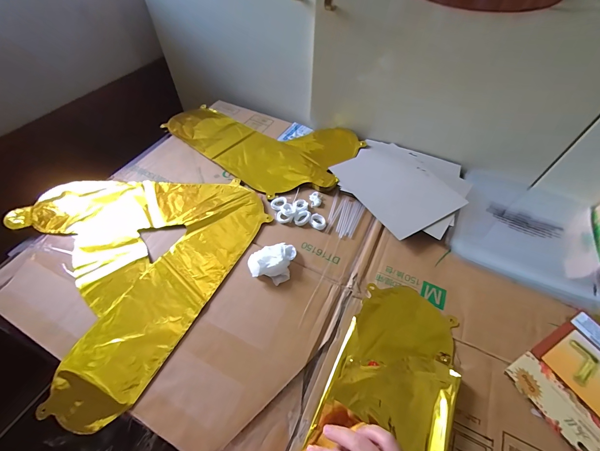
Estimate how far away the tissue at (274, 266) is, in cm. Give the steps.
Edges: (248, 258), (294, 258)
Physical size ≈ 6.6 cm
Apparent size = 294 − 248 = 46 px
Focal length ≈ 280 px
Distance from the camera = focal length × physical size / apparent size = 280 × 6.6 / 46 = 40.2 cm
